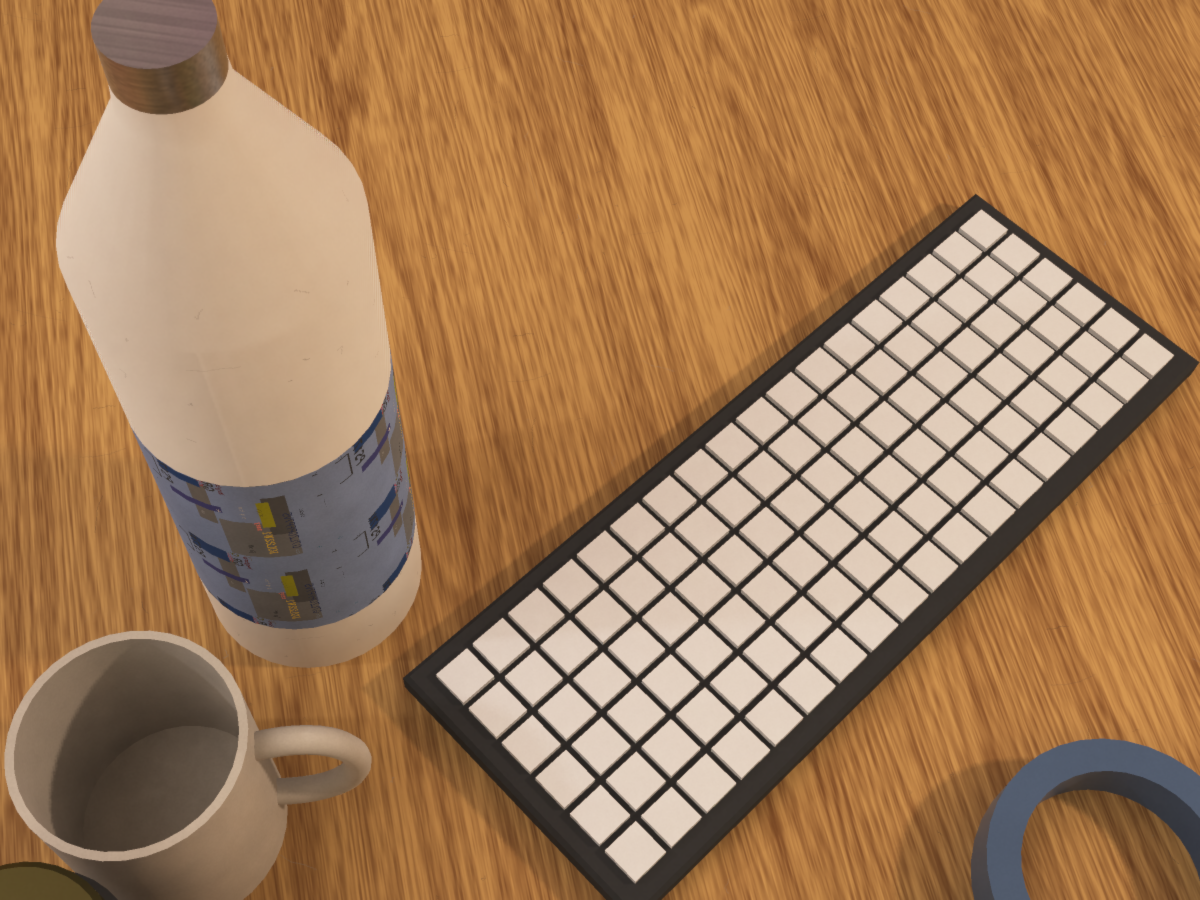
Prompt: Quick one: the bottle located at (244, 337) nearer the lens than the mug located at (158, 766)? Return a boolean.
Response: True

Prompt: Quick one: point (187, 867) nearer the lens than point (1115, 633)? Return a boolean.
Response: True

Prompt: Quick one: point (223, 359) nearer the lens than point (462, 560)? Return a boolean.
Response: True

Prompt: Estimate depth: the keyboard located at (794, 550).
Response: 63.7 cm

